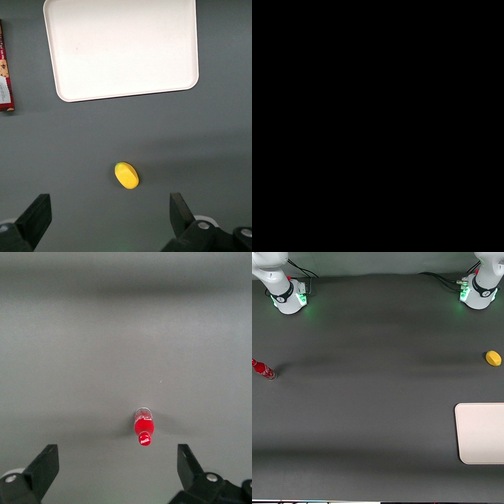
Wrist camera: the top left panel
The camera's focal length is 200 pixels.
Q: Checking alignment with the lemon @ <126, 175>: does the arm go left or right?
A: right
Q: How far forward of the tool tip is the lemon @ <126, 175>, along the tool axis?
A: 382 mm
